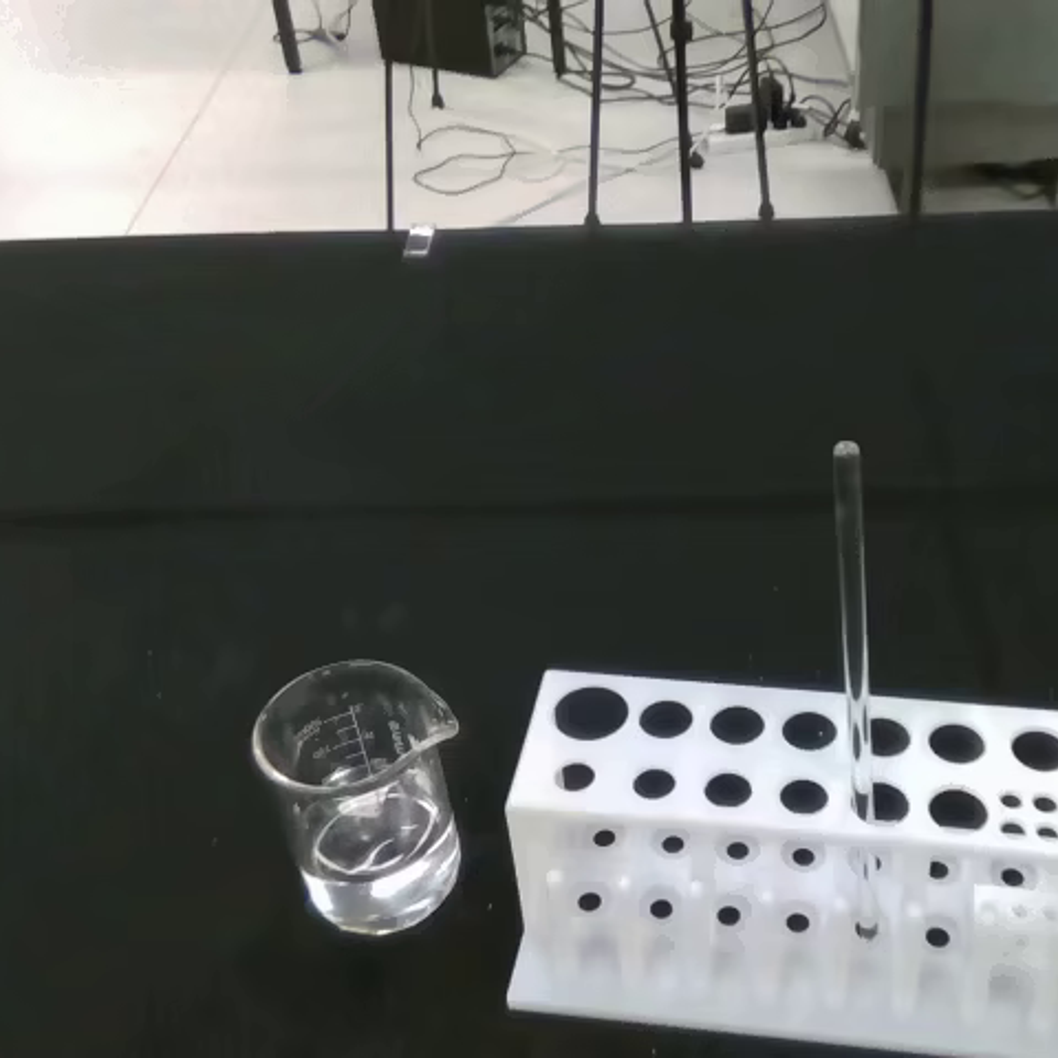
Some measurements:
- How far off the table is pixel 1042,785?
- 8.9 cm.
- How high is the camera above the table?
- 49.3 cm.
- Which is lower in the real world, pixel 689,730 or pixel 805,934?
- Pixel 805,934.
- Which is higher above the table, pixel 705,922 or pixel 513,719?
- Pixel 705,922.
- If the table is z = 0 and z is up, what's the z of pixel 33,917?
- 0.0 cm.
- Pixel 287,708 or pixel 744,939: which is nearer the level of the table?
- Pixel 744,939.
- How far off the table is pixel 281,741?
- 8.3 cm.
